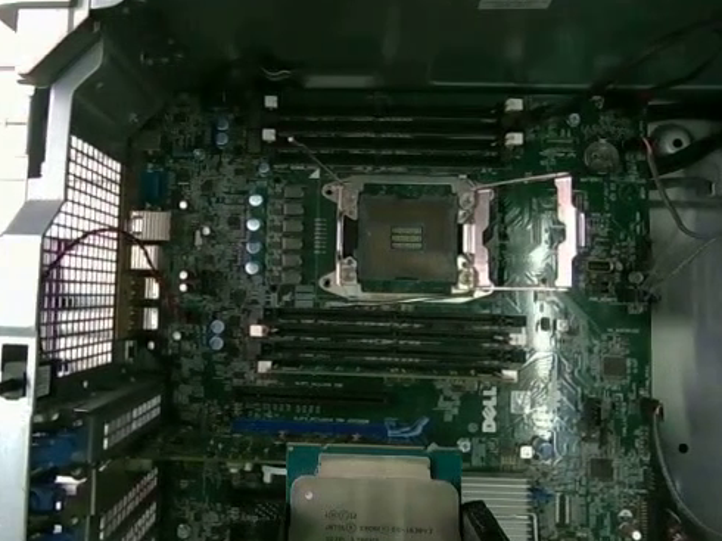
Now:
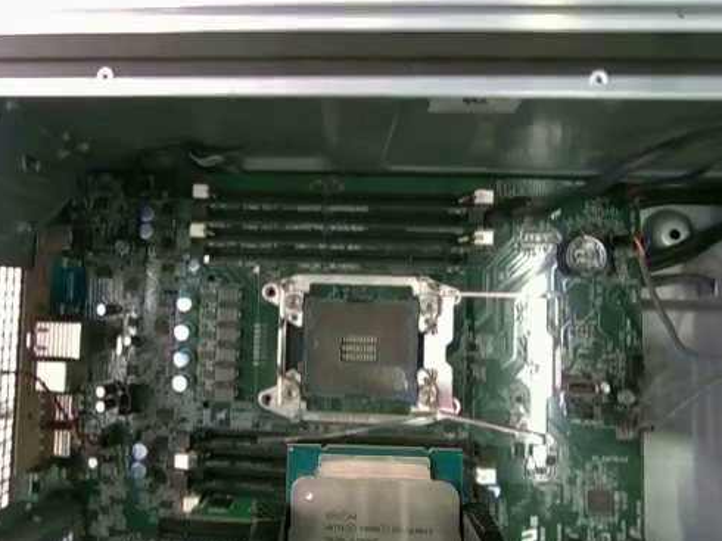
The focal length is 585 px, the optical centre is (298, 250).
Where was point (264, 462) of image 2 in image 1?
[324, 336]
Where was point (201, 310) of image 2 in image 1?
[268, 207]
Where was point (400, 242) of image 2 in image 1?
[441, 147]
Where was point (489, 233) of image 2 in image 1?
[519, 135]
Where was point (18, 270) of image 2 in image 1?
[119, 164]
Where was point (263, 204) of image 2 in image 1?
[321, 116]
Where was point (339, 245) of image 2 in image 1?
[388, 150]
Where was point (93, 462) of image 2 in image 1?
[177, 335]
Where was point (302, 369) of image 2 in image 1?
[357, 256]
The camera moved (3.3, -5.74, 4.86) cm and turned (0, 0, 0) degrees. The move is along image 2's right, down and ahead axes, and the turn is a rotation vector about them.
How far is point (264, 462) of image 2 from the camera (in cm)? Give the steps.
Same point in image 1: (324, 336)
Lens distortion: small
With the camera's turn undone = (324, 336) rotated by (0, 0, 0) degrees = (324, 336)
Disparity in y = 336 - 462 = -126 px
Pixels from centre = 336 - 250 = 86 px
Depth = (focal length · move down - pixels from centre · move ahead) / disparity = (585 · (-5.74) - 86 · 4.86) / (-126) = (-3357.9 - 417.96) / (-126) = -3775.86 / (-126) = 30.0 cm
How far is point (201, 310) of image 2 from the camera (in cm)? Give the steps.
Same point in image 1: (268, 207)
Lens distortion: small
With the camera's turn undone = (268, 207) rotated by (0, 0, 0) degrees = (268, 207)
Disparity in y = 207 - 310 = -103 px
Pixels from centre = 207 - 250 = -43 px
Depth = (focal length · move down - pixels from centre · move ahead) / disparity = (585 · (-5.74) - (-43) · 4.86) / (-103) = (-3357.9 - (-208.98)) / (-103) = -3148.92 / (-103) = 30.6 cm
